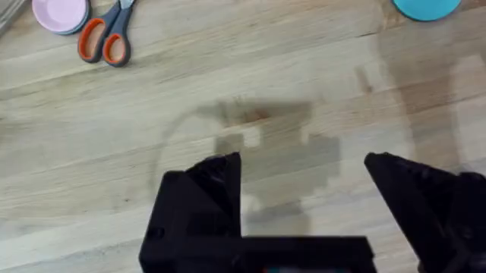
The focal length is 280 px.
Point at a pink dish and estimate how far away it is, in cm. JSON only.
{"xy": [59, 14], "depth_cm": 42.3}
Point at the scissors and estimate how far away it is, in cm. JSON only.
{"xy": [114, 21], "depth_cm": 42.2}
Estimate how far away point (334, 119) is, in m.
0.433
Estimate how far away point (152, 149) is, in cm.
43.6
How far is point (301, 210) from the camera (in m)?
0.436
